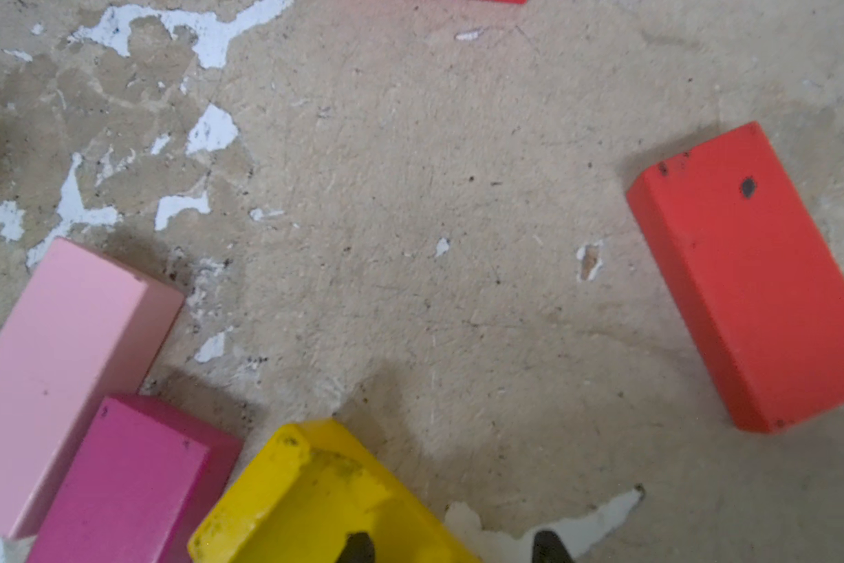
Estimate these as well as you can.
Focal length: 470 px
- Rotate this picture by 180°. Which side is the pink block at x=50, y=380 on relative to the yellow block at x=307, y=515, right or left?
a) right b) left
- a)
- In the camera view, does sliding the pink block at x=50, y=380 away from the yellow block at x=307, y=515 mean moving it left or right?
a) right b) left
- b)
